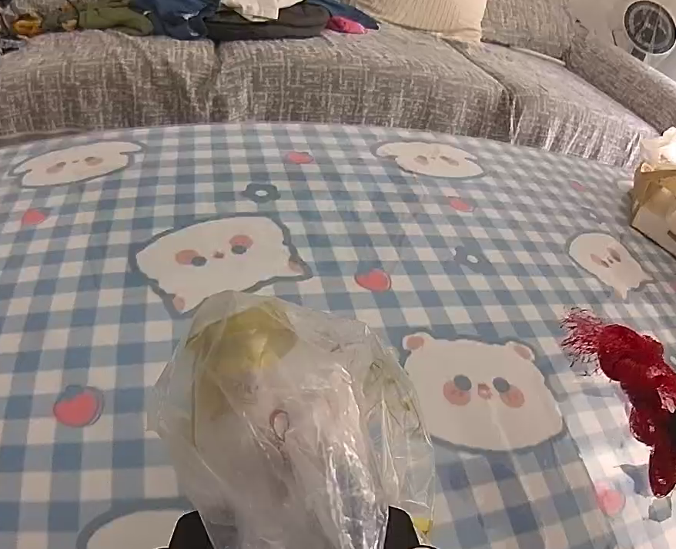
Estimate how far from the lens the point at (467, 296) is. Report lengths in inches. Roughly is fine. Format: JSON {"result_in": 12}
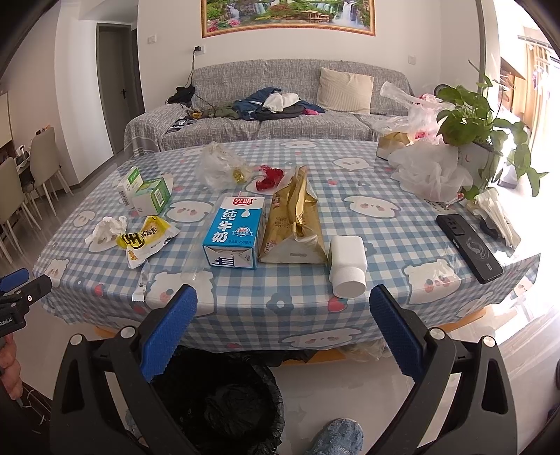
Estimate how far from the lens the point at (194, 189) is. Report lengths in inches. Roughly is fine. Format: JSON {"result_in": 17}
